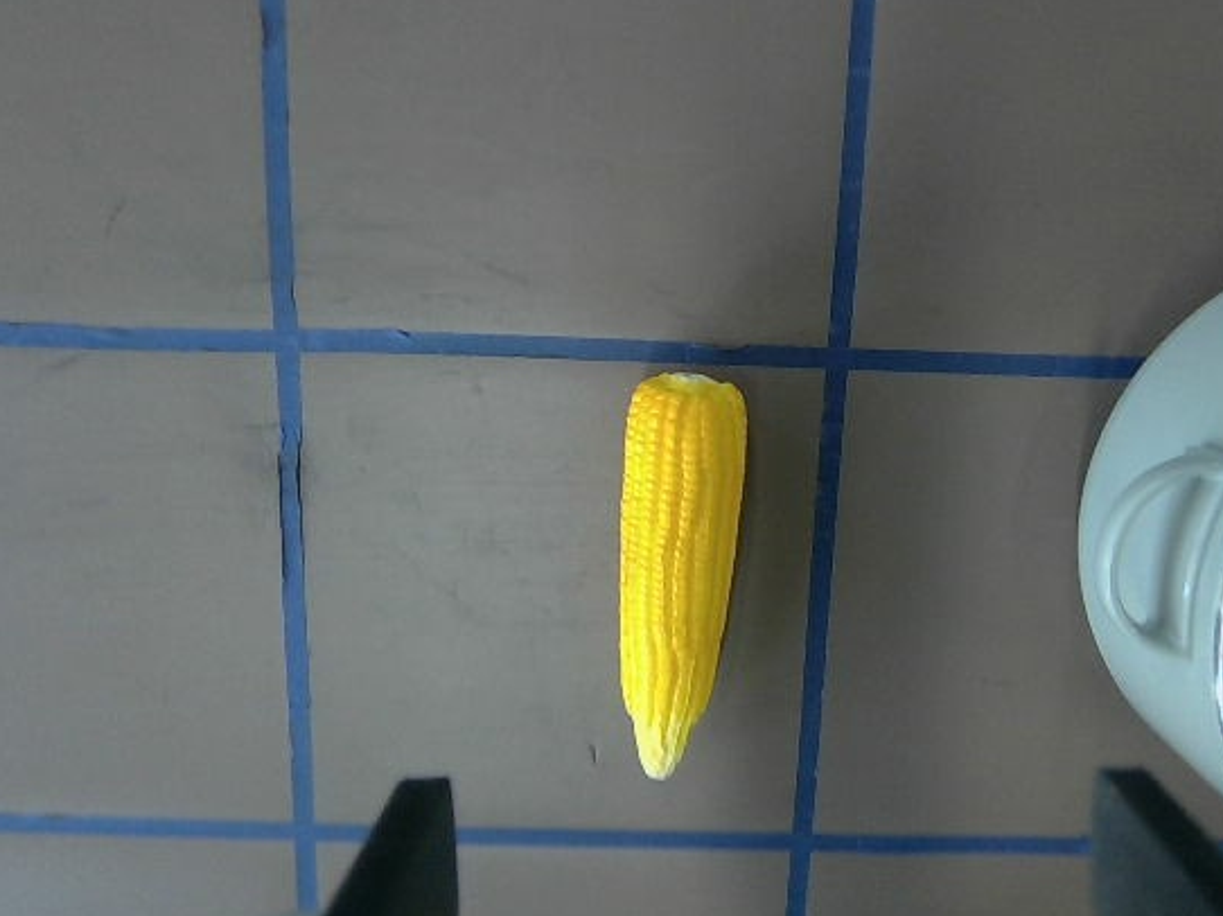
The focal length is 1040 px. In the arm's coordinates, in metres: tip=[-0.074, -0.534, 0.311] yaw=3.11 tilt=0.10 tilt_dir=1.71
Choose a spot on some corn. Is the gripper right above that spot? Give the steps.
Corn: pixel (684, 418)
Going straight down, the gripper lands at: (702, 432)
Gap right in the image ≈ -0.006 m
Gap up in the image ≈ 0.006 m
Image right, in the arm's axes = (cos(yaw), sin(yaw)) = (cos(3.11), sin(3.11)) = (-1.000, 0.032)
Image up, in the arm's axes = (-sin(yaw), cos(yaw)) = (-0.032, -1.000)
Move = gap right × image right + gap up × image up = -0.006 × (-1.000, 0.032) + 0.006 × (-0.032, -1.000) = (0.006, -0.006) m
Target = tip + move = (-0.074, -0.534) + (0.006, -0.006) = (-0.068, -0.540) m
Length of the move = √(0.006² + (-0.006)²) = 0.008 m
Lined up (within 0.02 m)? 0.008 < 0.02, so yes
